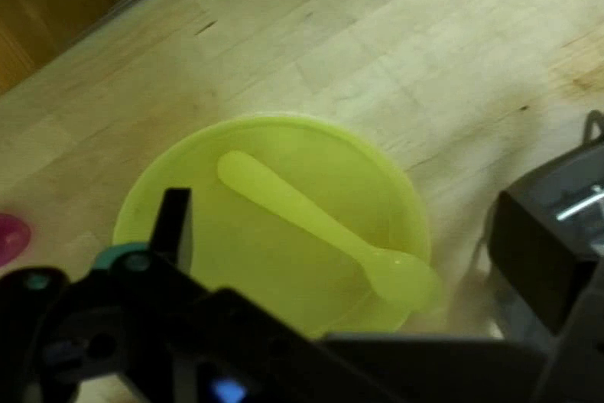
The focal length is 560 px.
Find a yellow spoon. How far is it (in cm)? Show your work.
Location: (308, 215)
Endpoints: (216, 167), (430, 297)
Size in pixels = sqrt((430 - 216)^2 + (297 - 167)^2) = 250 px
Physical size ≈ 15.5 cm
Depth = focal length * physical size / size in pixels = 560 * 15.5 / 250 = 34.7 cm
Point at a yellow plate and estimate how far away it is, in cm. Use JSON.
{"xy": [257, 247], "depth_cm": 34.5}
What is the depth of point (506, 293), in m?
0.342
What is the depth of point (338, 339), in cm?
9.6
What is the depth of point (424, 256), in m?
0.347
